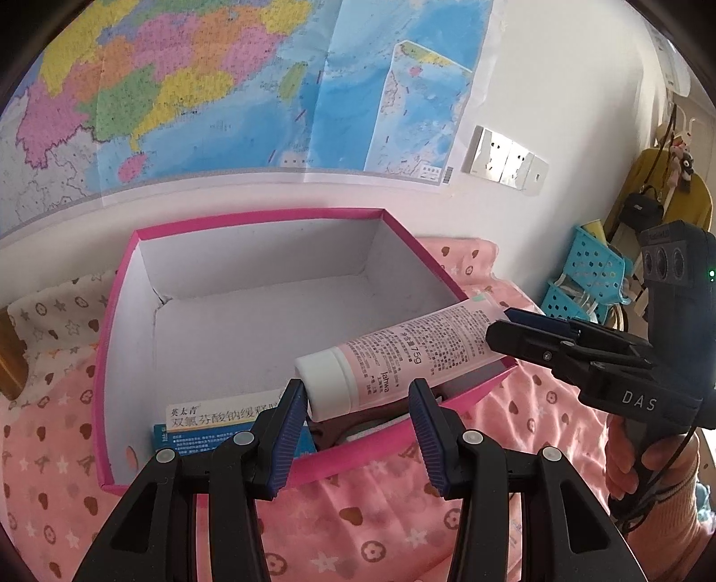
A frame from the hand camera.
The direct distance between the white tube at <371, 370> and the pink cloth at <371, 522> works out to fifteen centimetres.
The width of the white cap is two centimetres.
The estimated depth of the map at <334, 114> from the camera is twenty-four centimetres.
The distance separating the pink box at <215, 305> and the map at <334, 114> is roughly twenty-six centimetres.
